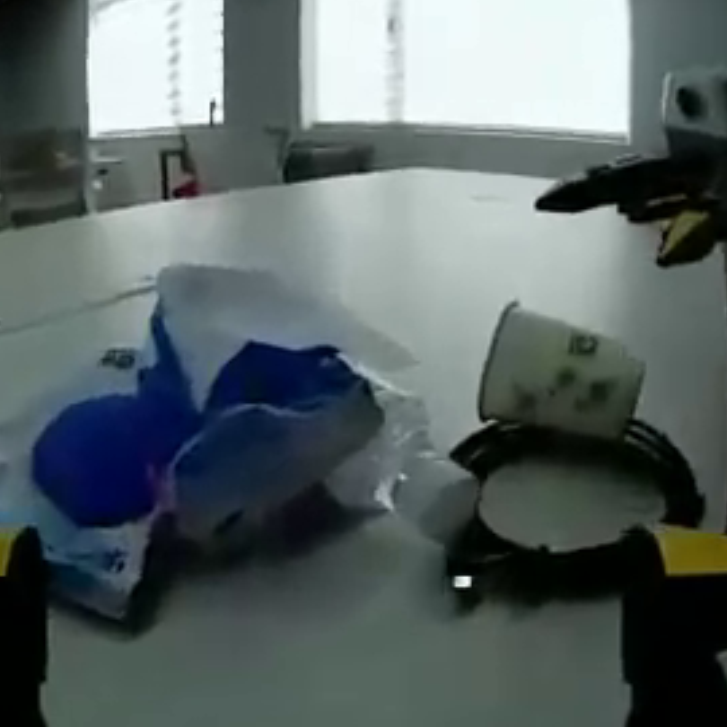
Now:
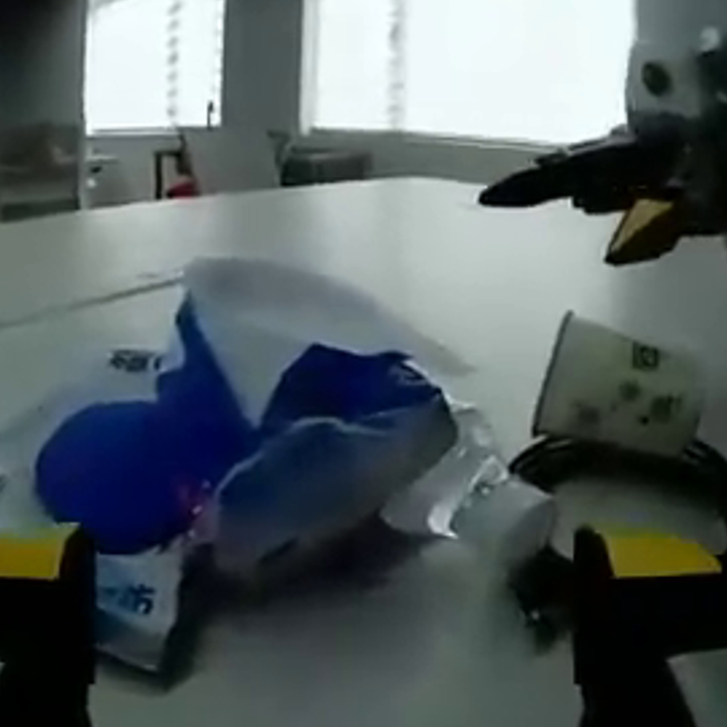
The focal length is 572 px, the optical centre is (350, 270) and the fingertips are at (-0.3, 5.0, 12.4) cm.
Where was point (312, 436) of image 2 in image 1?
[245, 420]
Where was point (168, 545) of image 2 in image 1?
[141, 517]
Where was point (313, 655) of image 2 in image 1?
[259, 610]
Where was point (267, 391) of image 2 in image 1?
[209, 384]
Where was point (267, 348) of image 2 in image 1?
[215, 346]
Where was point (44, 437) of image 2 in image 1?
[40, 429]
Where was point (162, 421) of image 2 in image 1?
[138, 412]
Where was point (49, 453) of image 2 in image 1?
[44, 443]
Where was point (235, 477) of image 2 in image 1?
[183, 456]
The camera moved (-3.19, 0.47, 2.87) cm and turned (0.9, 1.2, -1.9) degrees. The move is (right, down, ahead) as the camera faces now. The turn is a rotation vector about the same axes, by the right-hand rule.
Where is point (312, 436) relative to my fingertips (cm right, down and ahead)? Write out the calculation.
In image 1: (245, 420)
Lens distortion: small
Corrected for the turn = (245, 420) rotated by (-0.9, -1.2, 1.9) degrees = (227, 426)
Parallax in x = 227 - 312 = -85 px
Pixels from centre = 227 - 350 = -123 px
Depth = (focal length · move right - pixels from centre · move ahead) / parallax = (572 · (-3.19) - (-123) · 2.87) / (-85) = (-1824.68 - (-353.01)) / (-85) = -1471.67 / (-85) = 17.3 cm
Right of the camera ≈ -1.2 cm
Down from the camera ≈ 5.2 cm
From the fingertips = (right, down, depth) - fingertips = (-1.2, 5.2, 17.3) - (-0.3, 5.0, 12.4) = (-0.9, 0.2, 4.9) cm
Between the fingers? no
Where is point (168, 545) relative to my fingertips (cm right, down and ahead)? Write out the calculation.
In image 1: (141, 517)
Lens distortion: too large to triangulate
Depth by eye ≈ 19.7 cm
Right of the camera ≈ -7.1 cm
Down from the camera ≈ 10.7 cm
From the fingertips = (right, down, depth) - fingertips = (-7.1, 10.7, 19.7) - (-0.3, 5.0, 12.4) = (-6.8, 5.7, 7.3) cm
Between the fingers? no
